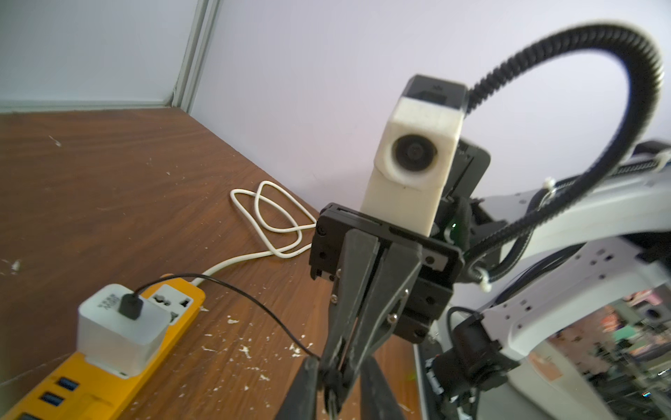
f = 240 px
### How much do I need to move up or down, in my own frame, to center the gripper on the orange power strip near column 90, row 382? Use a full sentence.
In the tool frame, the up-or-down offset from the tool line to the orange power strip near column 90, row 382 is 83 millimetres down.

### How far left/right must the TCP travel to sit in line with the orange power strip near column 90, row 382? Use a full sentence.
The lateral shift required before the jaws line up with the orange power strip near column 90, row 382 is 181 millimetres left.

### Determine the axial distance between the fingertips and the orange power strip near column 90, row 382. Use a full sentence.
The axial distance from the jaws to the orange power strip near column 90, row 382 is 44 millimetres.

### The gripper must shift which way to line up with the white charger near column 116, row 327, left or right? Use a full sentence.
Relative to my fingers, the white charger near column 116, row 327 is on my left.

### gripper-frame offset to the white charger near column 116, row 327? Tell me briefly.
You'd move 152 millimetres left, 42 millimetres down and 53 millimetres forward.

